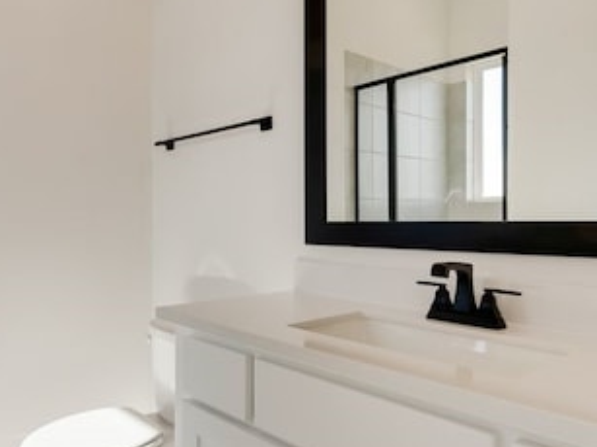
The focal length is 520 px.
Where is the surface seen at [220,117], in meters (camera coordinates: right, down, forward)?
(-0.30, -0.39, 1.88)

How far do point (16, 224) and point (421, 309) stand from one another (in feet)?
4.55

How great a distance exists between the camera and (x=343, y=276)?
58.9 inches

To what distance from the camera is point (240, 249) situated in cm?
183

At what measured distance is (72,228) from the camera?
6.24 ft

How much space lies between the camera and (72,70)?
6.23 feet

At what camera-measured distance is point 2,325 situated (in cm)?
170

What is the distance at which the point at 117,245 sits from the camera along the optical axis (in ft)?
6.74

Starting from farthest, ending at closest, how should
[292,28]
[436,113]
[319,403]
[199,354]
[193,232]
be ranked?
[193,232] > [292,28] > [436,113] > [199,354] > [319,403]

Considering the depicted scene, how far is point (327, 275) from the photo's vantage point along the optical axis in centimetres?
153

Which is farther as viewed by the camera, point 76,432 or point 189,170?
point 189,170

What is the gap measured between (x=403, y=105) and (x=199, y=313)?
77cm

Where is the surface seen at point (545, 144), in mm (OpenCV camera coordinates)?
(500, -167, 1224)

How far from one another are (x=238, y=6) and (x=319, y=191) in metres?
0.77

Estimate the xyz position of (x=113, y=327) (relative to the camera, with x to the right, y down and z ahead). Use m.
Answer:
(-0.78, 0.43, 2.05)

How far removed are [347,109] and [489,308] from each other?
66cm

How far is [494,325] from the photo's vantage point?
1175mm

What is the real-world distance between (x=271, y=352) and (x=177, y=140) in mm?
1235

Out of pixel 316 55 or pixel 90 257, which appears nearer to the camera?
pixel 316 55

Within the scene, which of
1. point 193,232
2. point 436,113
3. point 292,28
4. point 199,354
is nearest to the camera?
point 199,354

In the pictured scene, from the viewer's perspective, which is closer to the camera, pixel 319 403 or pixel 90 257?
pixel 319 403

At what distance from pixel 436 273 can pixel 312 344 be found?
0.38 meters

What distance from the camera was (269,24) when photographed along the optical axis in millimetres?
1731
